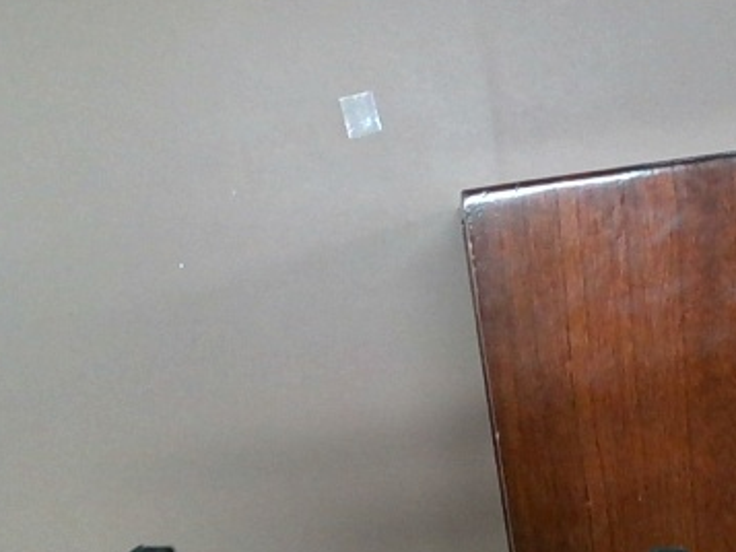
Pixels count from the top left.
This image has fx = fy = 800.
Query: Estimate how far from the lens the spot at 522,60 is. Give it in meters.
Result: roughly 0.556 meters
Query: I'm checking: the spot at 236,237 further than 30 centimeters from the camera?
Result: yes
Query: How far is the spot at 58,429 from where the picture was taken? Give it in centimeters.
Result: roughly 60.2 centimeters
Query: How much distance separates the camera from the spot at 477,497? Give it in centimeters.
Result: roughly 57.3 centimeters
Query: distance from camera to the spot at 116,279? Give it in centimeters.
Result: roughly 59.2 centimeters
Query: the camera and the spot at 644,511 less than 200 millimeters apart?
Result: no
